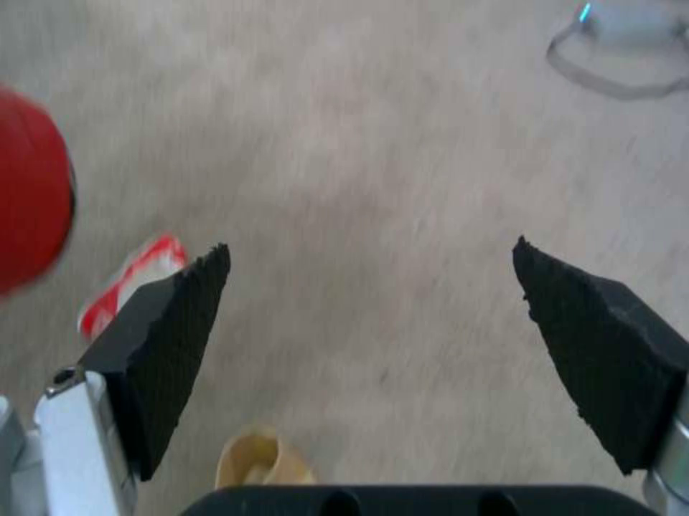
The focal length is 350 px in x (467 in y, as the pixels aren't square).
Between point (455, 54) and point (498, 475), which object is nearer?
point (498, 475)

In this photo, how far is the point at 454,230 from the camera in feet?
2.16

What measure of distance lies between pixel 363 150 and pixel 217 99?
34.7 centimetres

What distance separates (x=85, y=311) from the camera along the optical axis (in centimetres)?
49.7

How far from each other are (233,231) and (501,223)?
19.80 inches

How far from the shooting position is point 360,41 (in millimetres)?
963

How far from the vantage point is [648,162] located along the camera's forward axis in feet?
2.64

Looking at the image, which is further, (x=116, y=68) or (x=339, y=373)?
(x=116, y=68)

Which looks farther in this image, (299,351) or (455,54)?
(455,54)

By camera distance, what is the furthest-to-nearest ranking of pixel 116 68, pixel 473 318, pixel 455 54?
1. pixel 455 54
2. pixel 116 68
3. pixel 473 318

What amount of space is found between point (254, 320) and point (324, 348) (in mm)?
113

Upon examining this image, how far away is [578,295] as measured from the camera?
9.4 cm

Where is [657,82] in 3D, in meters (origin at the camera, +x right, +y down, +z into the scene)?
(0.873, -0.365, 0.978)

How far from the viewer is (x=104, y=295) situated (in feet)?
1.66

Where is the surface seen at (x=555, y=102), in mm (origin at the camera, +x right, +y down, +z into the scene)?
(541, -297, 896)

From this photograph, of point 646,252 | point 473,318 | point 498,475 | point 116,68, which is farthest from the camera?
point 116,68

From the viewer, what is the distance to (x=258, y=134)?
747 millimetres

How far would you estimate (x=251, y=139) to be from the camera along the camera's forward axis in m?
0.74

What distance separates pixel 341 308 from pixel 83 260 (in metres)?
0.42

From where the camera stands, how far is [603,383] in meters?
0.09

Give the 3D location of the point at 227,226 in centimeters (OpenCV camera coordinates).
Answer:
(-20.9, -4.0, 62.2)

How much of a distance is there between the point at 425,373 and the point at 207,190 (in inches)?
18.15

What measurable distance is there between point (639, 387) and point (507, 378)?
0.50 m
